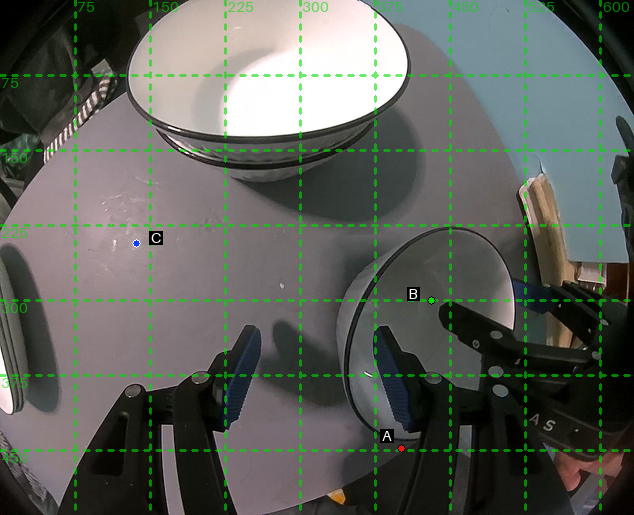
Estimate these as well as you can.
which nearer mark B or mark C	mark C
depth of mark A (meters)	0.166
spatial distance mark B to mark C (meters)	0.205
